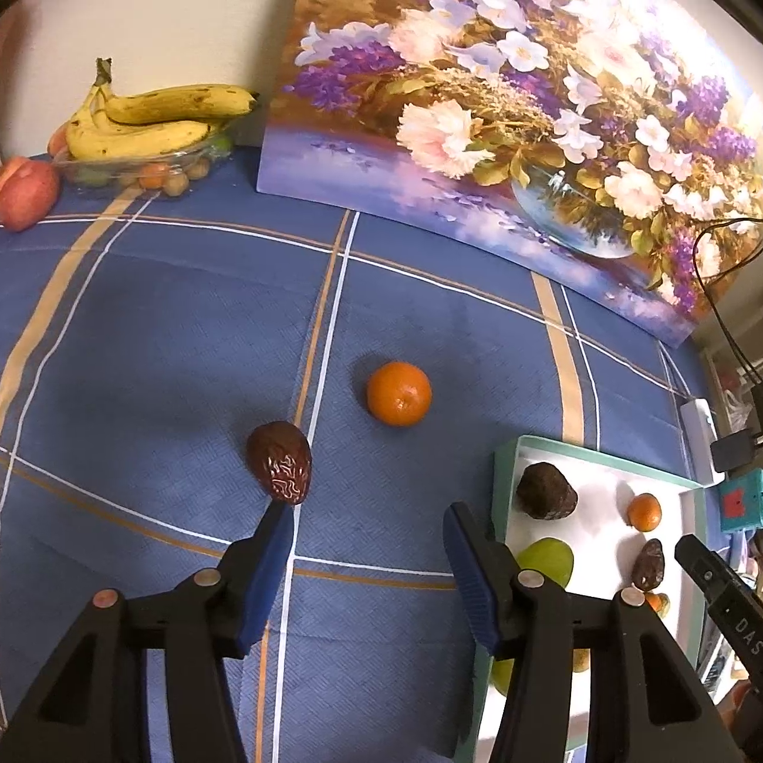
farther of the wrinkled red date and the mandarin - The mandarin
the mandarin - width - 3.9 centimetres
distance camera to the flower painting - 22.0 centimetres
